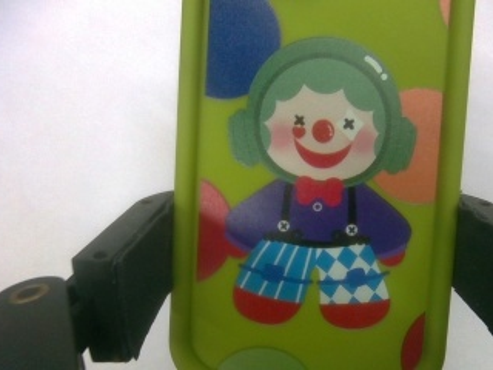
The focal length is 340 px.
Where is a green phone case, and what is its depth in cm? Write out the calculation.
Location: (324, 80)
Edges: (176, 181), (458, 188)
Size in the image = sqrt((458 - 176)^2 + (188 - 181)^2) = 282 px
Physical size ≈ 6.8 cm
Depth = focal length * physical size / size in the image = 340 * 6.8 / 282 = 8.2 cm
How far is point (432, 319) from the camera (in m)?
0.084
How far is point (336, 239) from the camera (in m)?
0.080
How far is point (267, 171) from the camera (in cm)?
7.9
